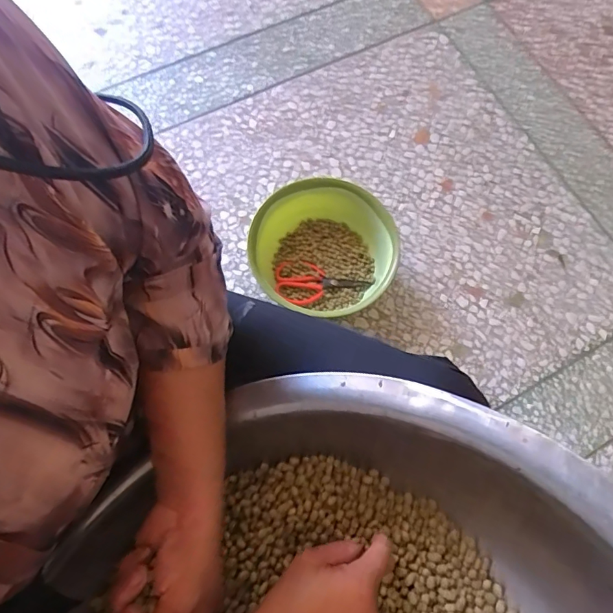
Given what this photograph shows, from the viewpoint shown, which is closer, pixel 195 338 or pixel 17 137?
pixel 17 137

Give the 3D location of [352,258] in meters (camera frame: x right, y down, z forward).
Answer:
(0.090, -0.092, 0.892)

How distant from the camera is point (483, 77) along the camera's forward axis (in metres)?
1.089

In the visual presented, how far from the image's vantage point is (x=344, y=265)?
88.4 centimetres

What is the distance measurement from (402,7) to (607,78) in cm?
52.1

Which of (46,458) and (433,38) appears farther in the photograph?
(433,38)

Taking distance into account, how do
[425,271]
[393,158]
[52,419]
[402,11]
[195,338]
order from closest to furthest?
[52,419]
[195,338]
[425,271]
[393,158]
[402,11]

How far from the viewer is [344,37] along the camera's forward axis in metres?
1.090

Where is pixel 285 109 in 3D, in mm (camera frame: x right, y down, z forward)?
(-46, -438, 1032)

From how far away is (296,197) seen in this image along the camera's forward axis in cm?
84.7

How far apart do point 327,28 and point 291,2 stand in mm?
120

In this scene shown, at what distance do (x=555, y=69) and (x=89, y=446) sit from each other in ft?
4.188

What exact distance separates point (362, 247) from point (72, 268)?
70.1 cm

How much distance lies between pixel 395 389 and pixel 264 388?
114mm

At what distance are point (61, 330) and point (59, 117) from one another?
107 millimetres

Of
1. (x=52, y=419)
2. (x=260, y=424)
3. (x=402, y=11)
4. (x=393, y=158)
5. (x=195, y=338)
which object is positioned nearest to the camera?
(x=52, y=419)

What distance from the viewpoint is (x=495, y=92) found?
1069mm

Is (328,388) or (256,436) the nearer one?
(328,388)

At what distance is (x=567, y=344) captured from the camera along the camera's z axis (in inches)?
34.24

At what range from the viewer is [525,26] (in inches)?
44.77

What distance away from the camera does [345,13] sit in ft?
3.628

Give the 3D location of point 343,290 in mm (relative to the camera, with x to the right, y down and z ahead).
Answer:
(70, -29, 870)

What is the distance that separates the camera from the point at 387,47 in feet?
3.596
